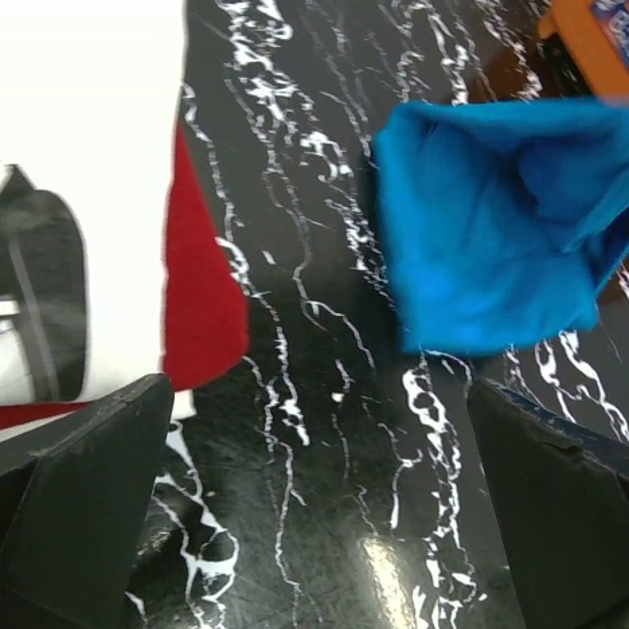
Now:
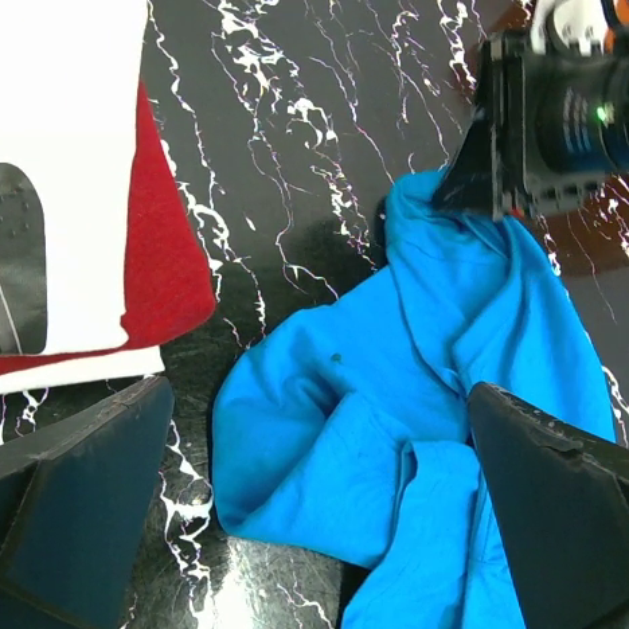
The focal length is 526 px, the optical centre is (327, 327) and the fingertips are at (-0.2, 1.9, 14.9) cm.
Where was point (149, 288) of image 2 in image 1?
[186, 326]
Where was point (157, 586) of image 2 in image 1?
out of view
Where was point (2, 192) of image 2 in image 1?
[40, 222]
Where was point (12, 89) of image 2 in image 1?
[52, 112]
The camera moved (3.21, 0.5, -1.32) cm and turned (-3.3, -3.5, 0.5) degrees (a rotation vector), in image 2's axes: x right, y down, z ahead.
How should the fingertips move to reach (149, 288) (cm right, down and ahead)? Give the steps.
Match in image 1: (186, 326)
Lens distortion: small
Corrected for the turn = (186, 326) rotated by (3.3, 3.5, -0.5) degrees = (220, 297)
Parallax in x = 220 - 149 = 71 px
Pixels from centre = 220 - 327 = -107 px
Depth = (focal length × move right - pixels from centre × move ahead) / parallax = (526 × 3.21 - (-107) × (-1.32)) / 71 = (1688.46 - 141.24) / 71 = 1547.22 / 71 = 21.8 cm
Right of the camera = (x - centre x) × depth / focal length = (149 - 327) × 21.8 / 526 = -7.4 cm
Down from the camera = (y - centre y) × depth / focal length = (288 - 327) × 21.8 / 526 = -1.6 cm
From the fingertips = (right, down, depth) - fingertips = (-7.4, -1.6, 21.8) - (-0.2, 1.9, 14.9) = (-7.2, -3.5, 6.9) cm
Is that point where the fingertips would close? no
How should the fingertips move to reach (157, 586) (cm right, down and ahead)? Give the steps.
Match in image 1: out of view, so can't triangulate
Depth ≈ 24.6 cm
Right of the camera ≈ -8.0 cm
Down from the camera ≈ 12.3 cm
From the fingertips = (right, down, depth) - fingertips = (-8.0, 12.3, 24.6) - (-0.2, 1.9, 14.9) = (-7.8, 10.4, 9.7) cm
Is that point where the fingertips would close? no
